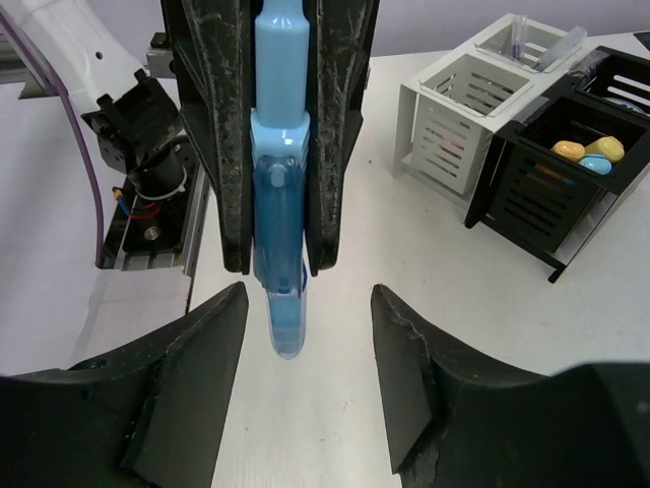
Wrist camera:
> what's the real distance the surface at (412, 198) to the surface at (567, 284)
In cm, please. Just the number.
18.6
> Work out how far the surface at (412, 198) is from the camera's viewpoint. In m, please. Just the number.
0.475
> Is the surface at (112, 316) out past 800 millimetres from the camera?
no
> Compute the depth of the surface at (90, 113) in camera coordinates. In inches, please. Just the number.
14.8
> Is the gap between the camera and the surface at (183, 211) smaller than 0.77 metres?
yes
